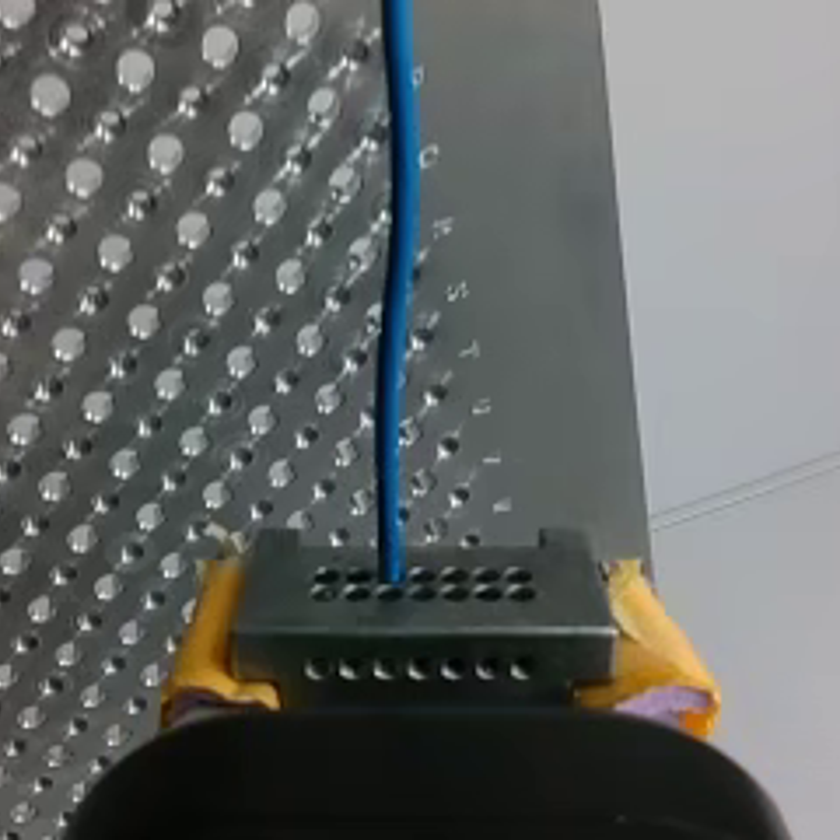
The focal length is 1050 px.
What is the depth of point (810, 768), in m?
0.97
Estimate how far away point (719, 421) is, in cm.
108.0
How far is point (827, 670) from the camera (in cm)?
103.2
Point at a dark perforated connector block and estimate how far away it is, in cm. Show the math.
Position in the image: (488, 635)
Edge pixels: (236, 619), (610, 619)
Apparent size = 610 - 236 = 374 px
Physical size ~ 4.0 cm
Depth = focal length * physical size / apparent size = 1050 * 4.0 / 374 = 11.2 cm
